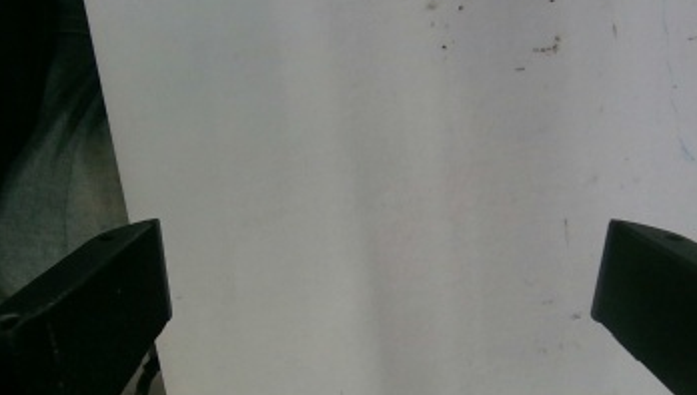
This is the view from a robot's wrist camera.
deeper object, the point at (67, 31) vs the point at (447, 23) - the point at (67, 31)
range the point at (199, 269) to the point at (67, 31) - 23.8 cm
depth reading for the point at (281, 39) - 22.9 cm
depth to the point at (441, 385) - 23.7 cm
depth reading for the point at (547, 123) - 22.8 cm
camera-to-point at (545, 287) distance - 23.3 cm
